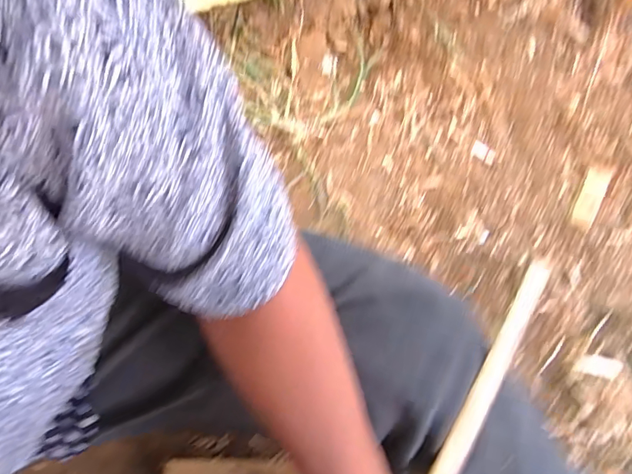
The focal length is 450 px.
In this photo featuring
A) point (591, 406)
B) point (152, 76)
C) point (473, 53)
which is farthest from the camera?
point (473, 53)

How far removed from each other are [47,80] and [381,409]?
31.0cm

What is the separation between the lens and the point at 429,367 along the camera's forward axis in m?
0.348

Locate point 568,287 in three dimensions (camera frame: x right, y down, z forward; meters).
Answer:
(0.356, 0.072, 0.648)

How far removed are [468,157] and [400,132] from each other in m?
0.116

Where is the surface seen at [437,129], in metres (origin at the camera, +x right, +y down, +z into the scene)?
(0.164, -0.144, 0.614)

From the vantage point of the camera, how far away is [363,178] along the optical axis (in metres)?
0.572

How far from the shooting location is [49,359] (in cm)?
26.9

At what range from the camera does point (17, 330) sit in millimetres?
251

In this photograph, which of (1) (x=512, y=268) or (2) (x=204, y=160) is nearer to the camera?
(2) (x=204, y=160)

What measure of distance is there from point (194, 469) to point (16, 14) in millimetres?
475

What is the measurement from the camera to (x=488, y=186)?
640 millimetres

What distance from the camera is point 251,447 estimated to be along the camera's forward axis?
50.6 cm

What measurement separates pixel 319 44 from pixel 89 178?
0.469 metres

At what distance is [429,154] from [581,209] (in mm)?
273

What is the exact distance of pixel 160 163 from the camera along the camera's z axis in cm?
19.6

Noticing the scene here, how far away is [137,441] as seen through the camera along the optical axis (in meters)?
0.502

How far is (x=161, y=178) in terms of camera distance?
0.656 ft

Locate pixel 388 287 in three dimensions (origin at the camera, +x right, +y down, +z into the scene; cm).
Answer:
(5.7, 3.9, 35.6)

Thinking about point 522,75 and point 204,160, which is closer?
point 204,160

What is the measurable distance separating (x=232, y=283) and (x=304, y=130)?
0.331m

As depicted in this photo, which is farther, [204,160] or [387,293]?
[387,293]

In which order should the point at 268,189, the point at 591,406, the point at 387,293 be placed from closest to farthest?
the point at 268,189 < the point at 387,293 < the point at 591,406
